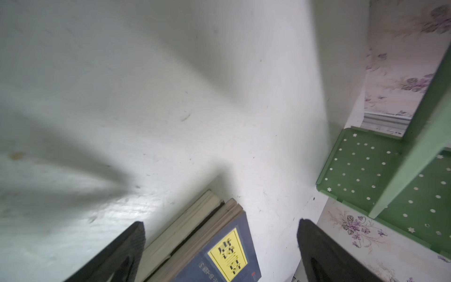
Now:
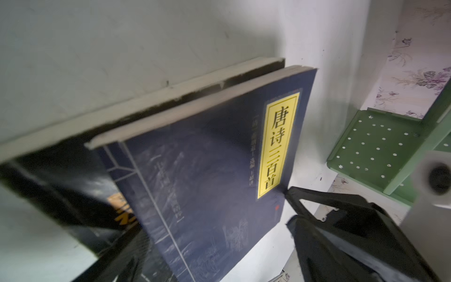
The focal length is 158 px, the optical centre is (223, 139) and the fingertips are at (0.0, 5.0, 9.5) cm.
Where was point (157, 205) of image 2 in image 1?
out of view
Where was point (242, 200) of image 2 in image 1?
out of view
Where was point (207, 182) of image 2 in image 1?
out of view
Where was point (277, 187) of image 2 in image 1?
[246, 266]
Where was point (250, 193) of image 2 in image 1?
out of view
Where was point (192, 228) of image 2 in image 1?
out of view
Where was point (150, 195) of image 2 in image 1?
out of view
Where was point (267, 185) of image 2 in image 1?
[235, 271]
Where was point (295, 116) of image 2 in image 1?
[239, 236]
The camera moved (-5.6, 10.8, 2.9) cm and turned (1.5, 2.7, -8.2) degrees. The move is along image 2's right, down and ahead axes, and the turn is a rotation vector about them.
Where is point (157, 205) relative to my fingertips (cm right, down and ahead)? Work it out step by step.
In image 1: out of view, so can't triangulate
Depth by eye ≈ 8.1 cm
Right of the camera ≈ -3.3 cm
Down from the camera ≈ 3.2 cm
Offset = (right, down, depth) - fingertips = (-3.3, 3.2, 8.1) - (0.0, 5.0, 9.5) = (-3.3, -1.8, -1.4) cm
Between the fingers? no
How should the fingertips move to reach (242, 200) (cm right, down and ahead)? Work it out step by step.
In image 1: out of view, so can't triangulate
Depth by eye ≈ 13.1 cm
Right of the camera ≈ 1.6 cm
Down from the camera ≈ 4.7 cm
Offset = (right, down, depth) - fingertips = (1.6, 4.7, 13.1) - (0.0, 5.0, 9.5) = (1.6, -0.3, 3.6) cm
Between the fingers? no
